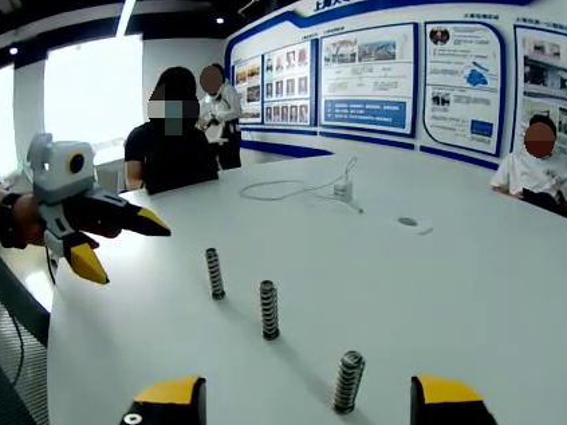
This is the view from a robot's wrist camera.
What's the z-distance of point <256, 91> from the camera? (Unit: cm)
400.8 centimetres
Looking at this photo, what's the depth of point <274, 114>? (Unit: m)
3.779 metres
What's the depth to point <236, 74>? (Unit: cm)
437.3 centimetres
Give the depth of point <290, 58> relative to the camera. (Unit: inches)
127.3 inches
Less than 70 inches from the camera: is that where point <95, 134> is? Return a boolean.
false
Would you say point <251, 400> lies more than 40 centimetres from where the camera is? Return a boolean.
false
